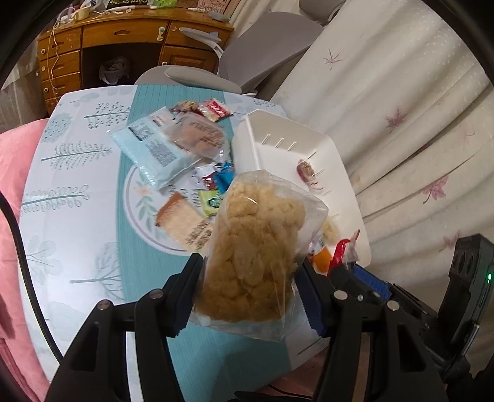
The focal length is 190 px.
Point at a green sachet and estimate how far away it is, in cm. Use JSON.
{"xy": [211, 201], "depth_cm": 28.7}
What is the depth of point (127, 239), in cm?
22.4
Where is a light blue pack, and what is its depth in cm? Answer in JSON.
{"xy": [151, 148], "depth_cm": 26.6}
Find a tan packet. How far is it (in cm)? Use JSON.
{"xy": [188, 223], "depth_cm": 26.3}
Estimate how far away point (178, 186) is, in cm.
29.1
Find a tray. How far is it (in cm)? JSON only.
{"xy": [278, 145], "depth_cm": 40.9}
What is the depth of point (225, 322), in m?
0.089
